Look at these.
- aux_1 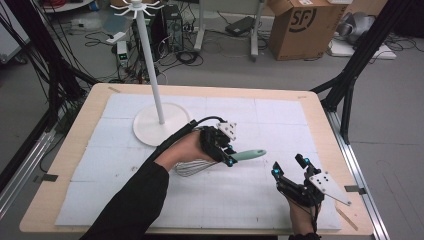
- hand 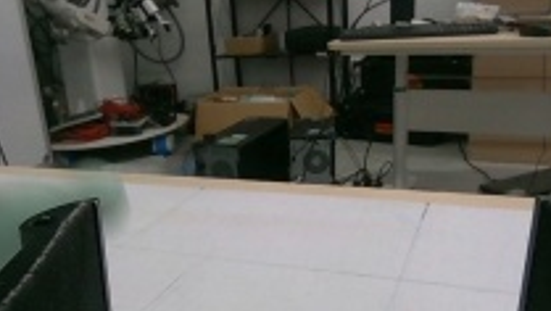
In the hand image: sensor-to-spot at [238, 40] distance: 3.34 meters
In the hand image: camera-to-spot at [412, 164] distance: 2.67 meters
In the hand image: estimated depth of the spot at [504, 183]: 2.25 meters
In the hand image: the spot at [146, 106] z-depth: 3.11 meters
